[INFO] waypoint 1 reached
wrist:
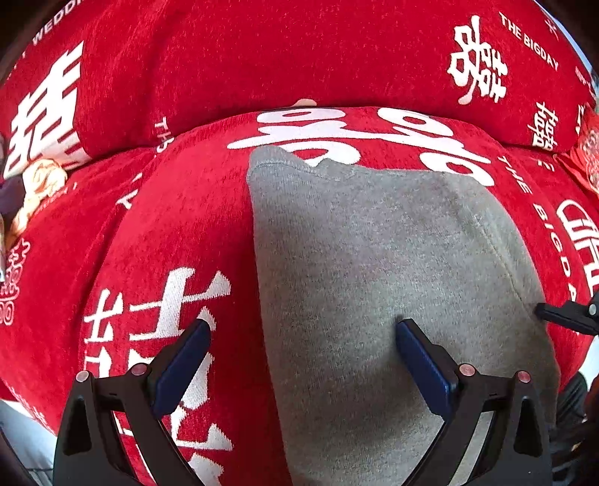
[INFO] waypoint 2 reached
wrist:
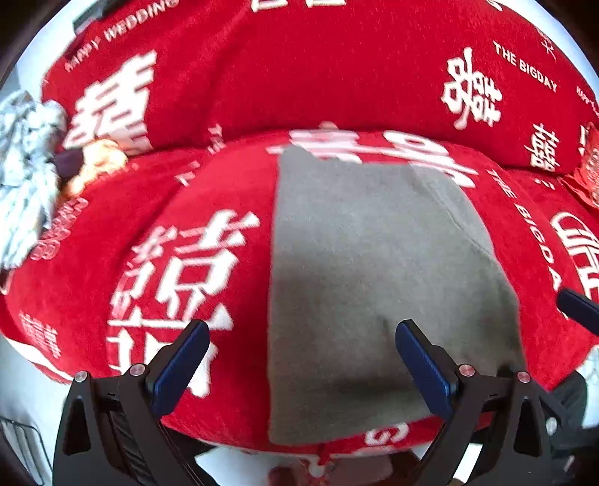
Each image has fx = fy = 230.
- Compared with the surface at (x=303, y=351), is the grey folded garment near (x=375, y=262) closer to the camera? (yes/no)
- No.
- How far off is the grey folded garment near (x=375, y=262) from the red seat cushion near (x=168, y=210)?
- 0.310 m.
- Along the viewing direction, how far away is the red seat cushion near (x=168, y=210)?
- 0.313 m.
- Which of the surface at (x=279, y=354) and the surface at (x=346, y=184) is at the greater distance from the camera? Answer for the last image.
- The surface at (x=346, y=184).
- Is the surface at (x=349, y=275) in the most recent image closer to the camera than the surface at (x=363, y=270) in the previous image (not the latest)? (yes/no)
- No.
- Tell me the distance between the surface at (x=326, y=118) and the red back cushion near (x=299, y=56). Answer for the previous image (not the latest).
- 0.109 m.
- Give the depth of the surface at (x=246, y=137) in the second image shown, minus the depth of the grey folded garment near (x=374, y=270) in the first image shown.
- 0.337 m.
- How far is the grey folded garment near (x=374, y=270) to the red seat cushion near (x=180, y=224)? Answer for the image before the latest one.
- 0.174 m.
